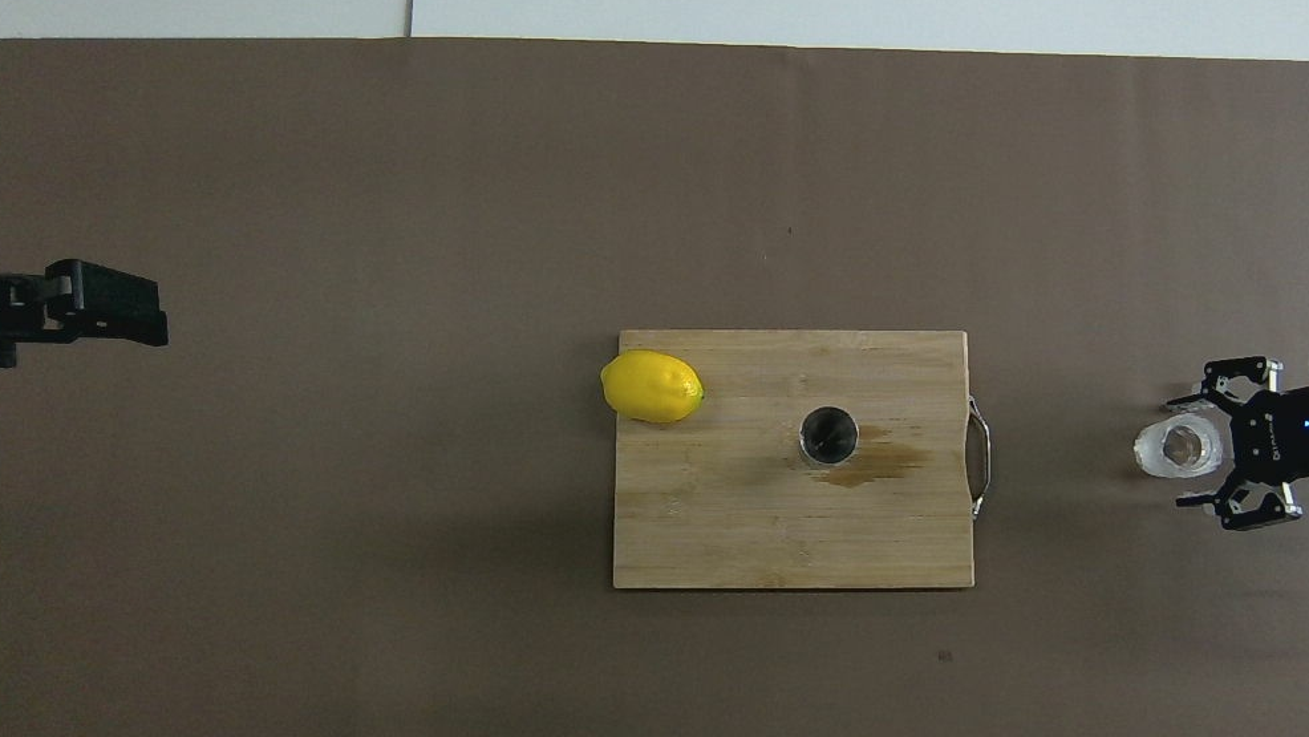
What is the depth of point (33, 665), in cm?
82.7
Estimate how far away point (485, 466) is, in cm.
86.5
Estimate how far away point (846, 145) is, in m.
0.922
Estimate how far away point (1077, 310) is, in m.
0.895
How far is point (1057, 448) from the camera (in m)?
0.880
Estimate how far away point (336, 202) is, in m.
0.897
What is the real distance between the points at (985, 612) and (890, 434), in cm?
19.0
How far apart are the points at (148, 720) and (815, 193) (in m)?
0.787
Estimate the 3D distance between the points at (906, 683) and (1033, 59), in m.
0.636
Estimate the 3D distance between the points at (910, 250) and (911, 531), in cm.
27.6
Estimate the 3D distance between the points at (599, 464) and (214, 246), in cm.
44.0
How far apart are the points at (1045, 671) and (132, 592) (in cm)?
85.6
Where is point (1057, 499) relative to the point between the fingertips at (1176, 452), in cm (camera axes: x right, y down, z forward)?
-11.5, 4.6, -0.3
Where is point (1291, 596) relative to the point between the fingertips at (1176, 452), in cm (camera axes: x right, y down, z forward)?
10.0, 13.5, -1.7
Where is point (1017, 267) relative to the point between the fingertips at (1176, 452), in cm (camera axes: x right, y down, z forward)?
-14.6, -18.1, 2.6
